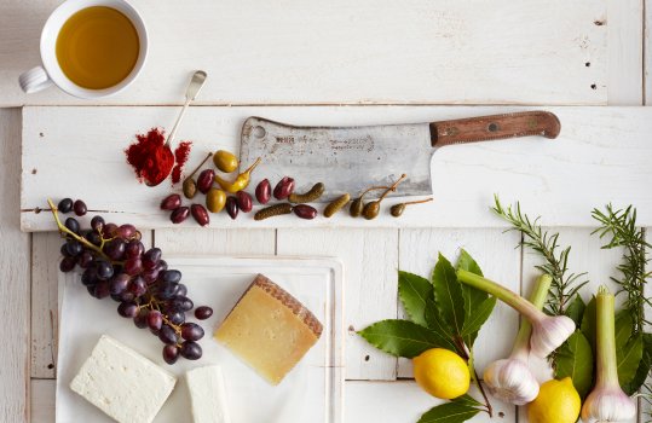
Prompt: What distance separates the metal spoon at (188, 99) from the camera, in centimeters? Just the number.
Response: 108.6

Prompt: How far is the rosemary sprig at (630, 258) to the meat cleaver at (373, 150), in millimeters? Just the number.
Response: 293

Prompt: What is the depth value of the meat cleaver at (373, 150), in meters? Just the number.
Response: 1.087

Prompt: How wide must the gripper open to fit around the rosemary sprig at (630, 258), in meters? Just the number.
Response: 0.042

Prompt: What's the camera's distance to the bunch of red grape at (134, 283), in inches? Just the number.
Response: 41.0

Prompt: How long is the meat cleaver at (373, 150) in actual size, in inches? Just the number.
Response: 12.9

